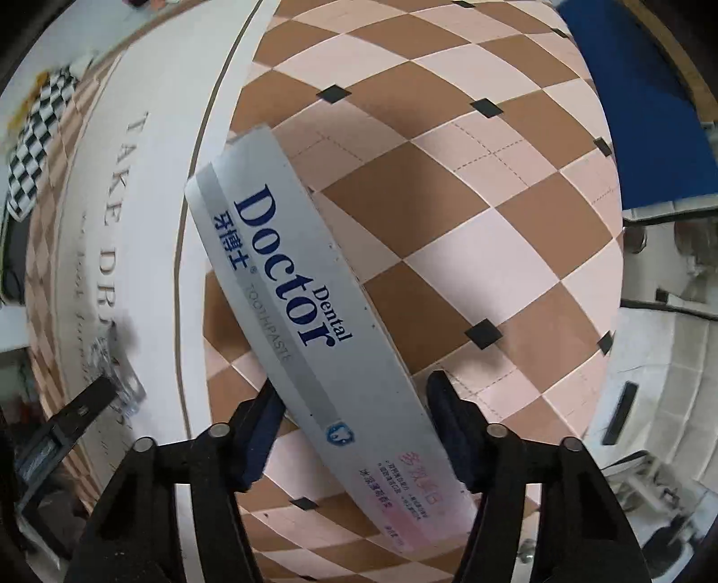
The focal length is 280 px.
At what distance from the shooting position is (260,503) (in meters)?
0.15

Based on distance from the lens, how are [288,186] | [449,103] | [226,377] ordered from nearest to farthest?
[288,186] < [449,103] < [226,377]

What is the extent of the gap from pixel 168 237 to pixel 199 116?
82 millimetres

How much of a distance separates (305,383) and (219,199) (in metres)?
0.07

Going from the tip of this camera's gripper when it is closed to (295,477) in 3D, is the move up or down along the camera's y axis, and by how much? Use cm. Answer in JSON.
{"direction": "down", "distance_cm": 6.9}

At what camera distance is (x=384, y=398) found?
9.5cm

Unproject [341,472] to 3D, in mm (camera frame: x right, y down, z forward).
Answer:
(-8, 71, 101)

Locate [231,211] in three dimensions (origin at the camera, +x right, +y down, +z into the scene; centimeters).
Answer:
(-4.5, -3.2, 8.7)

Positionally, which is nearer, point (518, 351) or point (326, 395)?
point (326, 395)

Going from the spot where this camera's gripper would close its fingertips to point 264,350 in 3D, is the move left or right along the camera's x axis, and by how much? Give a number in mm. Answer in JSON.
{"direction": "left", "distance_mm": 36}

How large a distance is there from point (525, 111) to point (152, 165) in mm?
235

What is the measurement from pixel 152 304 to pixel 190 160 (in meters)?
0.09

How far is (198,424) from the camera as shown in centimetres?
14.5

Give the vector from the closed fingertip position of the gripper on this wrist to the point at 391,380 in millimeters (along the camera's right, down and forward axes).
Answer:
(10, -9, -35)

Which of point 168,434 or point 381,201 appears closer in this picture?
point 381,201

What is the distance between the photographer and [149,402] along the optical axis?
14.9 centimetres

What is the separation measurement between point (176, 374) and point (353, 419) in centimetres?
12.1

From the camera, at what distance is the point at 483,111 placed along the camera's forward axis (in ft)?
0.36

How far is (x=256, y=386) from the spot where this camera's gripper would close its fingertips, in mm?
57

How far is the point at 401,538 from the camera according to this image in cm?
10.4

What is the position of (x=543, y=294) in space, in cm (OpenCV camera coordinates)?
(8.9, -0.4, 11.3)

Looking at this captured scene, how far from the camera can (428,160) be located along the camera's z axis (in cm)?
11.6

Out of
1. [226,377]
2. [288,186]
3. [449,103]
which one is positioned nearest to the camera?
[288,186]

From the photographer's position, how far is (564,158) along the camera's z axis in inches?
4.13

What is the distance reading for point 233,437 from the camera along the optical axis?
7.3cm

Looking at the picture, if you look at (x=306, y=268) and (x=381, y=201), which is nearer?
(x=306, y=268)

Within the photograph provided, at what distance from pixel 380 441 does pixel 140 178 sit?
0.22 meters
